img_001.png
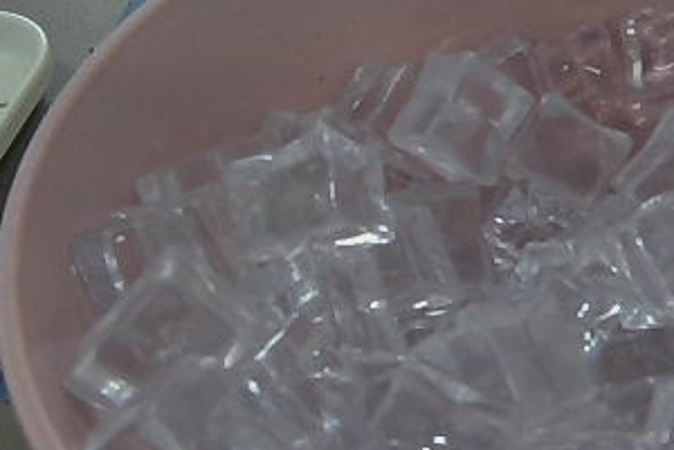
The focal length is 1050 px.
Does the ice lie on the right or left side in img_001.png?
right
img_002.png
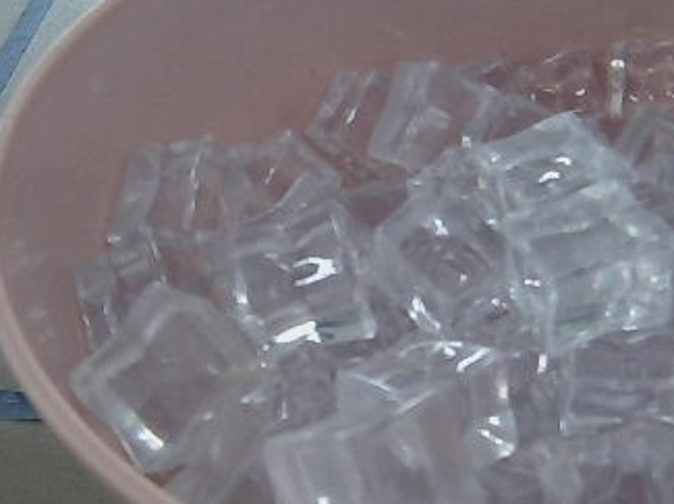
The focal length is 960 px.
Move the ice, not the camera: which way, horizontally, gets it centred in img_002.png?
right
